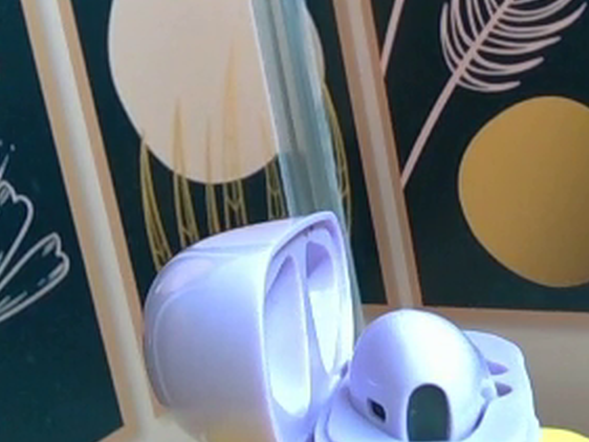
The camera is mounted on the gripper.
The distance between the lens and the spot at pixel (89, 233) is 69.3cm.
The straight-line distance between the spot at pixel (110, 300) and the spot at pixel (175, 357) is 64.4cm.
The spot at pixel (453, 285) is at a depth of 82.8cm.
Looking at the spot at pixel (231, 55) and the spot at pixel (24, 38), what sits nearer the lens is the spot at pixel (24, 38).
